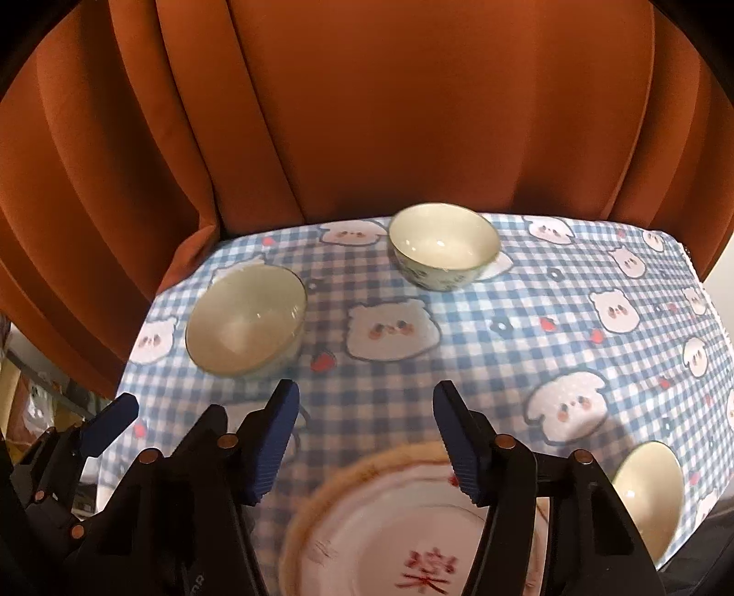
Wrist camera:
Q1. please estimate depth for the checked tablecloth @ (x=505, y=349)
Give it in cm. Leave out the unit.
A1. 27.1

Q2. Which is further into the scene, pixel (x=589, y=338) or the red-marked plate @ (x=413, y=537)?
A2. pixel (x=589, y=338)

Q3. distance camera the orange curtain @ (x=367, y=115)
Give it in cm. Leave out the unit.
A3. 28.7

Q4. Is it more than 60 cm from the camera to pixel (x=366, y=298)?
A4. nope

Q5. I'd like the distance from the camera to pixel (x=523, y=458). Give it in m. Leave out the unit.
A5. 0.065

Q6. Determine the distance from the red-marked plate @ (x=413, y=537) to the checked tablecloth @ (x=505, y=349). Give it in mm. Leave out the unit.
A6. 204

